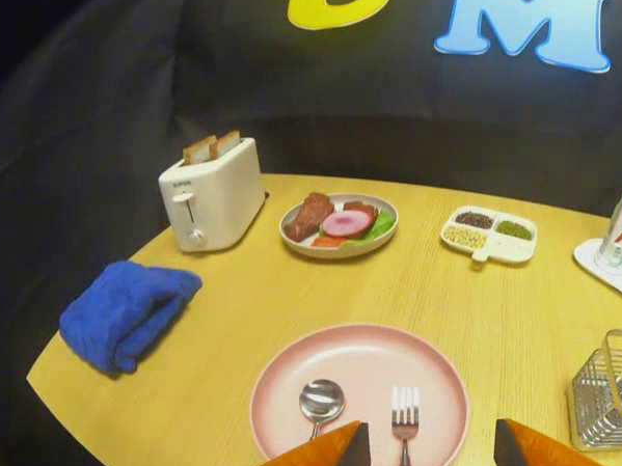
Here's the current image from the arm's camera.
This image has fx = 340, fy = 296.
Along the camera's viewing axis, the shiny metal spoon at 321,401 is 27.2 centimetres out.
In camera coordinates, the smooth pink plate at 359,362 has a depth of 31.5 centimetres.
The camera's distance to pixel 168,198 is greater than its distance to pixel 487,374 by 25.6 centimetres.
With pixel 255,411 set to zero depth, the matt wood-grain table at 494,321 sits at 7.4 centimetres.
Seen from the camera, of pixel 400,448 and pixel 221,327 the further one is pixel 221,327.
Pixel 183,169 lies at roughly 54.1 centimetres from the camera.
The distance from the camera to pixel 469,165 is 71.2 centimetres.
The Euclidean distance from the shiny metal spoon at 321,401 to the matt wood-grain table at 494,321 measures 22.8 centimetres.
